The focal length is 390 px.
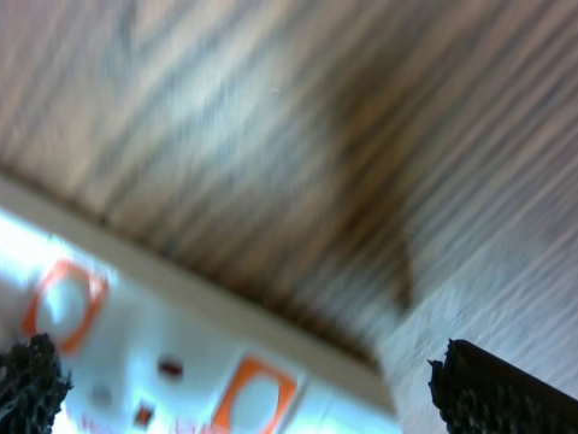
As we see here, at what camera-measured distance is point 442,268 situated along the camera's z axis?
0.365ft

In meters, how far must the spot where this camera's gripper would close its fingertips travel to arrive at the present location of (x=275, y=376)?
0.007

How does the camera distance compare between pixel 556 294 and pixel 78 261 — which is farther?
pixel 556 294

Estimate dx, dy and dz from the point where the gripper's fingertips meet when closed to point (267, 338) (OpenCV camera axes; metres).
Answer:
(0.003, -0.003, 0.007)

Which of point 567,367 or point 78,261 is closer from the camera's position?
point 78,261

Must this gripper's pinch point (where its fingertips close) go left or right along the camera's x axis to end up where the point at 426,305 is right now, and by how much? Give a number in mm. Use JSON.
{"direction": "right", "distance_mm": 47}

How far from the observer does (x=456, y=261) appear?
111mm

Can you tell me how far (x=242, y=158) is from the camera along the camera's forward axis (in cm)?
10.4

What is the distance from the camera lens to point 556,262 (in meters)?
0.110

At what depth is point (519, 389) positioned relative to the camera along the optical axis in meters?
0.073

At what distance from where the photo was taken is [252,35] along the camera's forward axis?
0.095 m

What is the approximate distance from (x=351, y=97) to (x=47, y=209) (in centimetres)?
8.6

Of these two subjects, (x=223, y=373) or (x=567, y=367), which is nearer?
(x=223, y=373)

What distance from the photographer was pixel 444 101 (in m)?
0.099

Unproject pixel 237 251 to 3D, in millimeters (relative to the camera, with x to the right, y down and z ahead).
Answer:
(-15, 10, 112)

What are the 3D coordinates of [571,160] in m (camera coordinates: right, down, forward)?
(0.070, -0.014, 0.102)

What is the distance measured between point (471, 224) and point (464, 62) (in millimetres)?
41

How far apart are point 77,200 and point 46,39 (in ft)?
0.144

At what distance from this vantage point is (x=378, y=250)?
11.0 centimetres

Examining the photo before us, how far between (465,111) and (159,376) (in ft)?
0.328

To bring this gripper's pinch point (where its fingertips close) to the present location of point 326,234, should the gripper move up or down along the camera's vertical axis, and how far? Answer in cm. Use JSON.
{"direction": "up", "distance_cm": 3.0}

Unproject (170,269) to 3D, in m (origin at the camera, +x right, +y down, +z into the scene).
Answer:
(-0.033, 0.015, 0.107)

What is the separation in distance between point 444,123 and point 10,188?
116 millimetres

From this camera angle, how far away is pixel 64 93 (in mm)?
101
